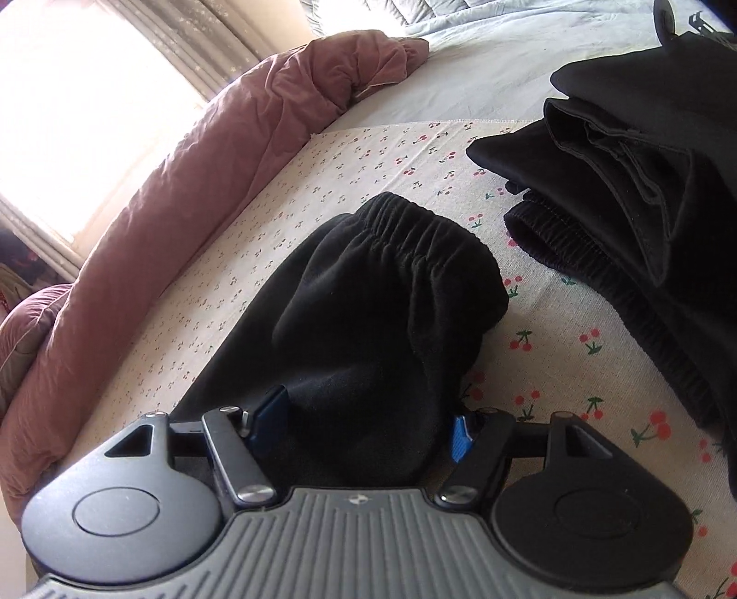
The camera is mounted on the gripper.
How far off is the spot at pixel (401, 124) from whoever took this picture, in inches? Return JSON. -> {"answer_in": 16.2}
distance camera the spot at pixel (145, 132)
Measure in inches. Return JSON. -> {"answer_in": 70.3}
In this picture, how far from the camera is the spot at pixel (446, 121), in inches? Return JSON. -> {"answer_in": 13.5}
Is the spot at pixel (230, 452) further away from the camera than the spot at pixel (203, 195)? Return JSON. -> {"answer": false}
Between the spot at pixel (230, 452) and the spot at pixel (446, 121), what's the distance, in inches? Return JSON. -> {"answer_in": 15.6}
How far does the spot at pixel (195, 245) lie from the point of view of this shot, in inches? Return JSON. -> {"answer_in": 22.4}
